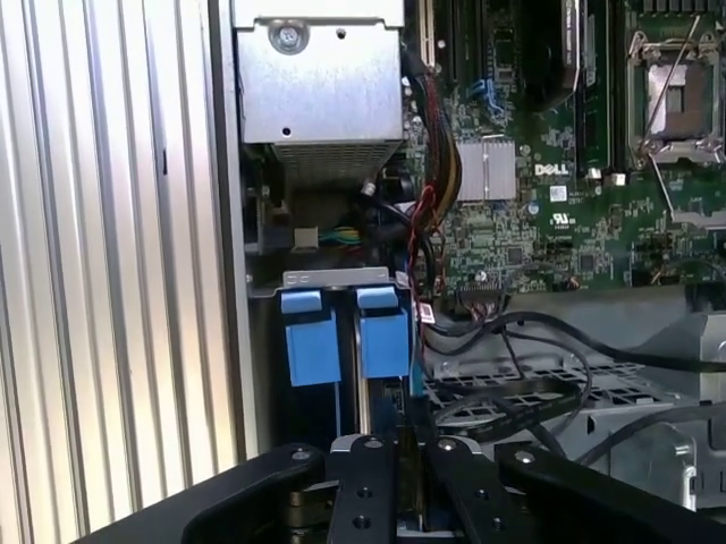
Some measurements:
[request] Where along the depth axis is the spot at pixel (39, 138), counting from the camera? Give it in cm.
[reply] The depth is 31.0 centimetres.
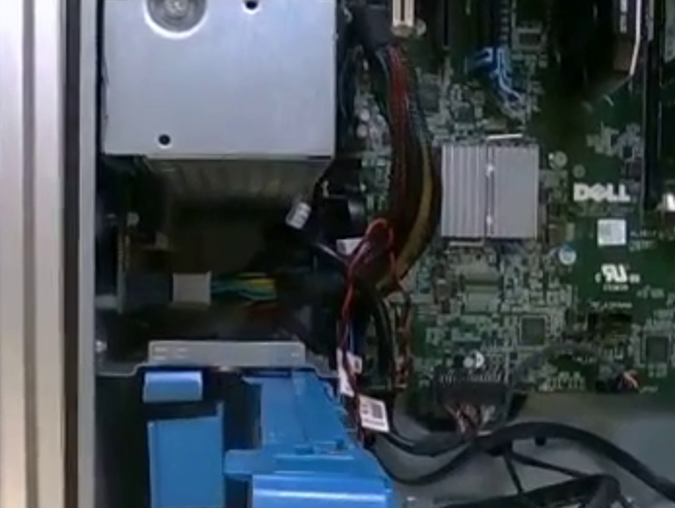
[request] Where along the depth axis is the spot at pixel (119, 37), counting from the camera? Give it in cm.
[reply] The depth is 20.4 centimetres.
